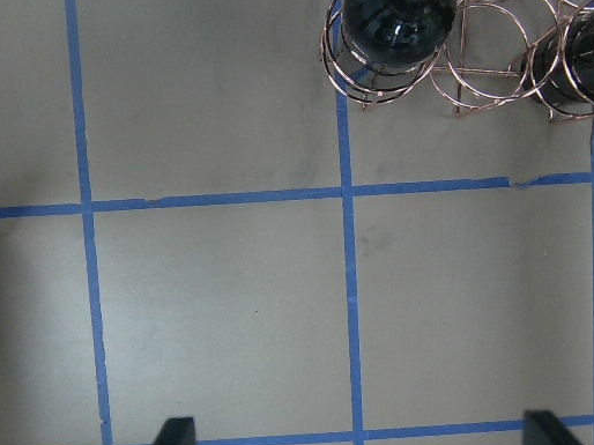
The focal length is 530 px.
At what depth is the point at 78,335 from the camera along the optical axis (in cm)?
52.2

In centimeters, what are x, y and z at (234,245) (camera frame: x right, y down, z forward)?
(-6.0, 2.2, 51.1)

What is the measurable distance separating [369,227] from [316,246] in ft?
0.177

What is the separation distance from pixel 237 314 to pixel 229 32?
0.265 meters

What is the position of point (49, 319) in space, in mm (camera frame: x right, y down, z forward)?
(-237, 93, 521)

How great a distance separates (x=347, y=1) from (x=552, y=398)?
42.2 centimetres

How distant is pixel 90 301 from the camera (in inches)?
20.42

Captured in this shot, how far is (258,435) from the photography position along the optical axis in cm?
52.6

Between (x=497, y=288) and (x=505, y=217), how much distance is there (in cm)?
6.9

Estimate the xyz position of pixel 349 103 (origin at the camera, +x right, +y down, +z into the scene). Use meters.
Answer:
(0.049, -0.111, 0.498)

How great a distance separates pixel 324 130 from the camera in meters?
0.500

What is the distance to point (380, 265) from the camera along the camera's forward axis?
1.670ft

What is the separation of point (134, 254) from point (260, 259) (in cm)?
11.9

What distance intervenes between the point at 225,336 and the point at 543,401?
31.9 cm

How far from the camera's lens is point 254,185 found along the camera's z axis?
1.660 feet

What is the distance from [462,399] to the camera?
0.517 m

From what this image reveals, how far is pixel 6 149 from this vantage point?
1.671ft

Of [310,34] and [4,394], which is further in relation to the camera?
[4,394]

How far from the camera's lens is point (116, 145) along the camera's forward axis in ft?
1.662
